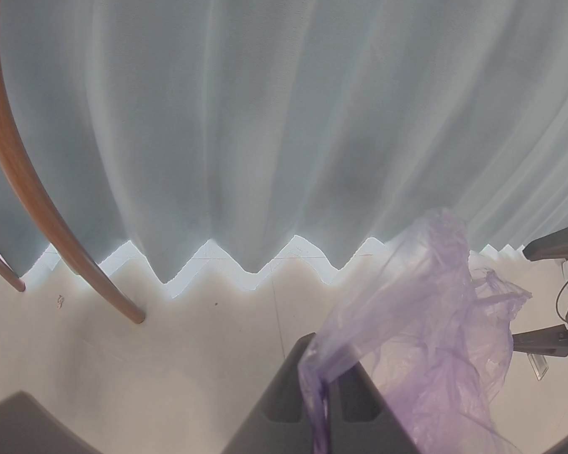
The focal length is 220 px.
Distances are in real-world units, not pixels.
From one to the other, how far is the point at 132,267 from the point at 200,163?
29.7 cm

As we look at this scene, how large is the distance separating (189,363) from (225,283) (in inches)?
6.88

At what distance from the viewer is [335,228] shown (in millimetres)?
446

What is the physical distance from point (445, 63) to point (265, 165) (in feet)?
0.878

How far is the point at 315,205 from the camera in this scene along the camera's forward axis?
44.4cm

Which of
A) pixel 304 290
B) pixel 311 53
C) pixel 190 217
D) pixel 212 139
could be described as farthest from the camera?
pixel 304 290

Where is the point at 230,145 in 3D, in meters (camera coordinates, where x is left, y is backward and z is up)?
(0.074, -0.283, 0.110)

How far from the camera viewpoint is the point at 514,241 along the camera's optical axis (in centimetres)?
61.8

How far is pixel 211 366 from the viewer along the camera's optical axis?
1.115ft

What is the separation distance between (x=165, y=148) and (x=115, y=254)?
1.110 feet

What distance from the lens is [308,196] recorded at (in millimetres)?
425

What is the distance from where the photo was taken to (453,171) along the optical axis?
355 mm

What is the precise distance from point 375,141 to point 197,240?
380 mm

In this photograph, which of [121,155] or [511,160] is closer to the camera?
[121,155]

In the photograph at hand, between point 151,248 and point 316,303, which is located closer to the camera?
point 151,248

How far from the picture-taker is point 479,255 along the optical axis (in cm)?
63.4

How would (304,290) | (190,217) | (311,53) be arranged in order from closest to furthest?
(311,53), (190,217), (304,290)

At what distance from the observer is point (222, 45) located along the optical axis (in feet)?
0.677

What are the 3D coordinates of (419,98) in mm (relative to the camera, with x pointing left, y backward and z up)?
(-177, -228, 174)

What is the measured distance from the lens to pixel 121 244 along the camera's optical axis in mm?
424

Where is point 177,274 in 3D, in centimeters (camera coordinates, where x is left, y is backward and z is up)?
(23.1, -44.8, -10.2)

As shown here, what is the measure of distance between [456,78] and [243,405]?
0.574 meters

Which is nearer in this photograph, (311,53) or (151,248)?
(311,53)
